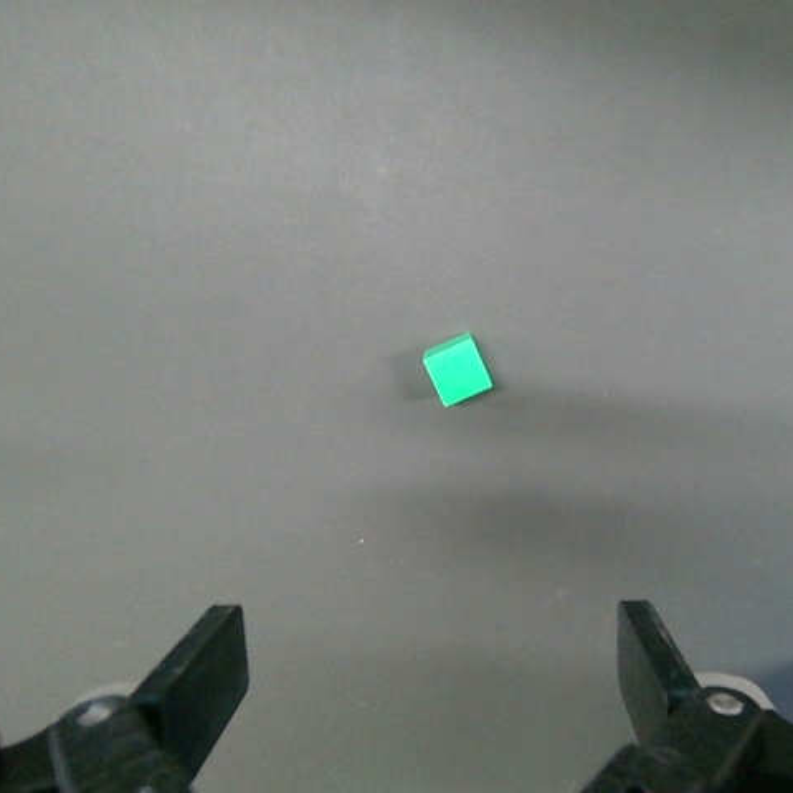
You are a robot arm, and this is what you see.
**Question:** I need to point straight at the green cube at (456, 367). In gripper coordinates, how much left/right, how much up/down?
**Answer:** The gripper should go 0.002 metres to the left and 0.063 metres up.

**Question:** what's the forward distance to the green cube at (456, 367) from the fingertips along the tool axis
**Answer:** 0.265 metres along the approach axis.

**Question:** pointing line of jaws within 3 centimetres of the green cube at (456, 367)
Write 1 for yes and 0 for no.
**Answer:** 0

